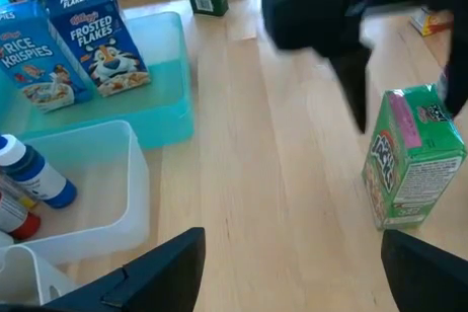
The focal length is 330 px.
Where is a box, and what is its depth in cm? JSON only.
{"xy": [417, 150], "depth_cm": 22.7}
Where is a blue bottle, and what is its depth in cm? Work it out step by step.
Position in the image: (19, 160)
Edge pixels: (12, 178), (35, 150)
Apparent size = sqrt((35 - 12)**2 + (178 - 150)**2) = 36 px
Physical size ~ 3.3 cm
Depth = focal length * physical size / apparent size = 330 * 3.3 / 36 = 30.2 cm
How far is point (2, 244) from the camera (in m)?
0.311
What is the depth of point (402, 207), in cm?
28.0
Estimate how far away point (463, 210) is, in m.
0.327
